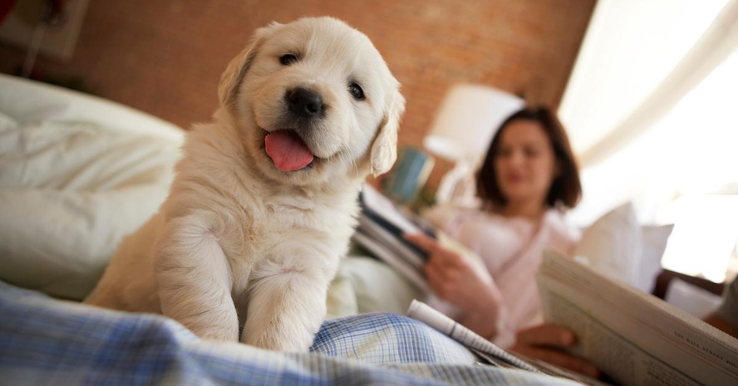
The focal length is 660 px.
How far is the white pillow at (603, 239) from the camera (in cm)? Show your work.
Edges: (629, 202), (629, 285)
Physical size ≈ 11.4 cm
Size in pixels = 285 - 202 = 83 px
Distance = focal length * physical size / size in pixels = 660 * 11.4 / 83 = 90.7 cm
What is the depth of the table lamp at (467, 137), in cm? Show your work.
Edges: (495, 87), (436, 204)
Physical size ≈ 29.3 cm
Size in pixels = sqrt((495 - 436)^2 + (204 - 87)^2) = 131 px
Distance = focal length * physical size / size in pixels = 660 * 29.3 / 131 = 147.6 cm
